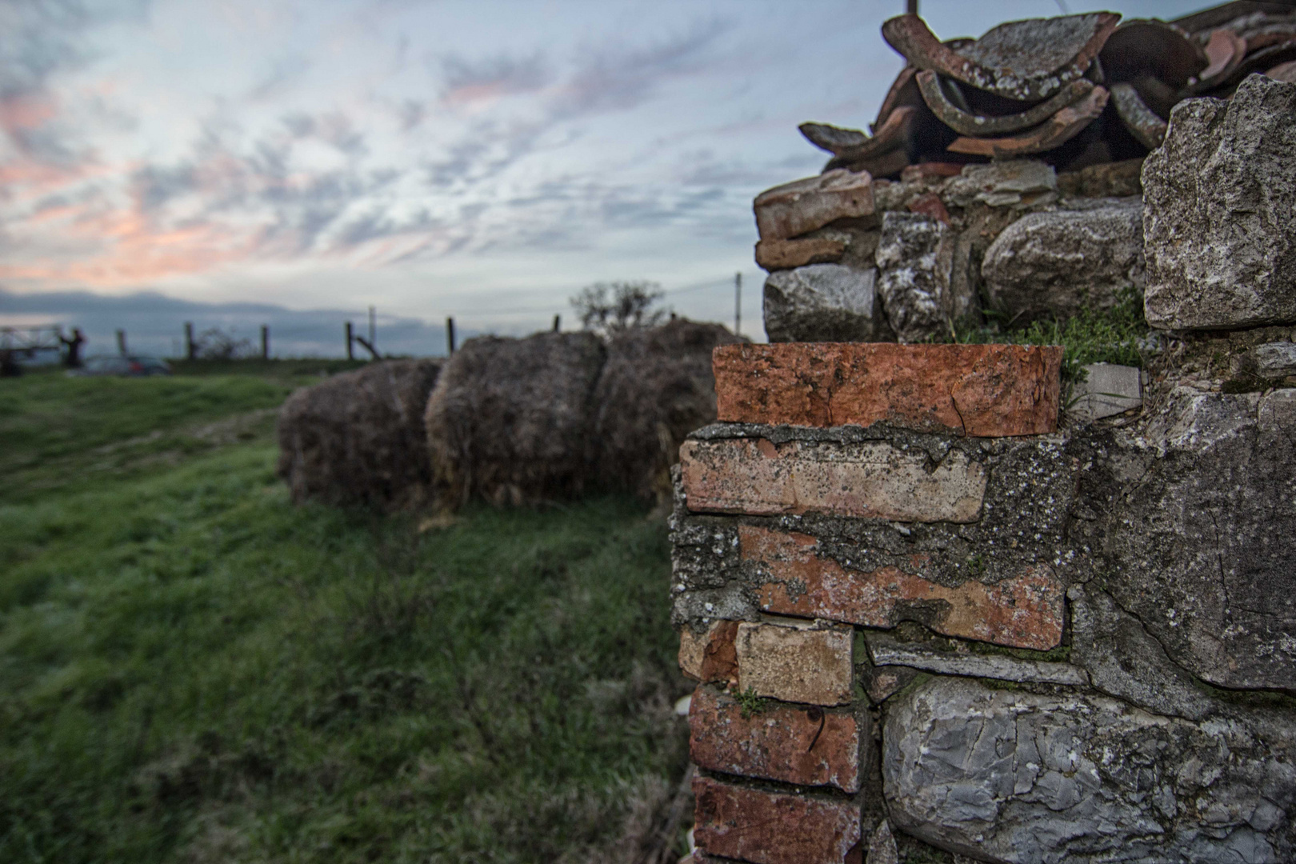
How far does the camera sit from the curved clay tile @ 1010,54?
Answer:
The depth is 32in.
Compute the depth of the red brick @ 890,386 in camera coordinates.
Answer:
Roughly 22in.
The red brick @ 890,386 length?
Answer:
10in end to end.
